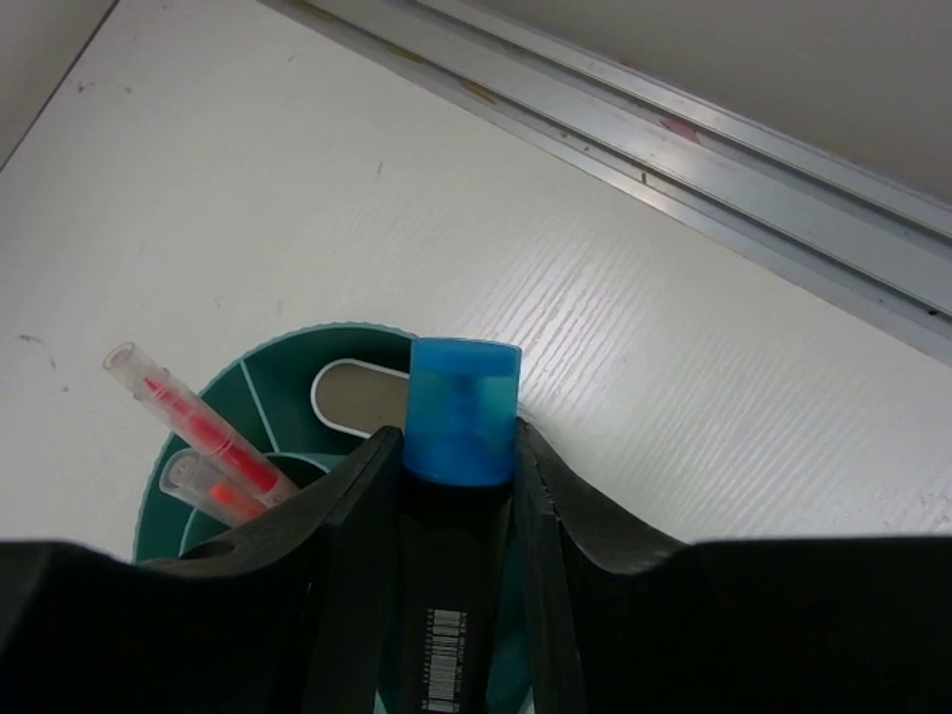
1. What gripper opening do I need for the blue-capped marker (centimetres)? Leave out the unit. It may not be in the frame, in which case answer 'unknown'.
2.6
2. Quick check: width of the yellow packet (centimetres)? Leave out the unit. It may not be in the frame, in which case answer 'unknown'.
unknown
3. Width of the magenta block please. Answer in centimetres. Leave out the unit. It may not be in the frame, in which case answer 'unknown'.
unknown
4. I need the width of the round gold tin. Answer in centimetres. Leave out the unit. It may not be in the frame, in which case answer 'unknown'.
unknown
